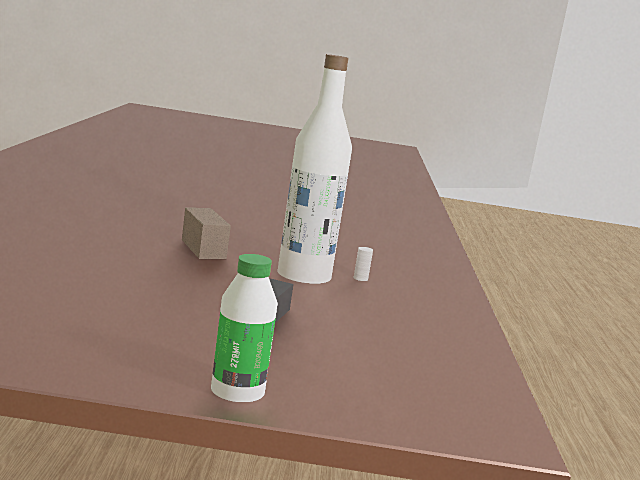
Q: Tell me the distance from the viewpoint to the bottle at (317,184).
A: 42 inches
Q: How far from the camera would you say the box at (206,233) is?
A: 45 inches
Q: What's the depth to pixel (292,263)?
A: 44 inches
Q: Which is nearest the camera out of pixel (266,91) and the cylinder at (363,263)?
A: the cylinder at (363,263)
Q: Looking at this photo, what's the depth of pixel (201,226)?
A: 45 inches
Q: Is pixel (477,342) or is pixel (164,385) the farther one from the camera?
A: pixel (477,342)
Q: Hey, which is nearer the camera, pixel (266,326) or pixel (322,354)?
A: pixel (266,326)
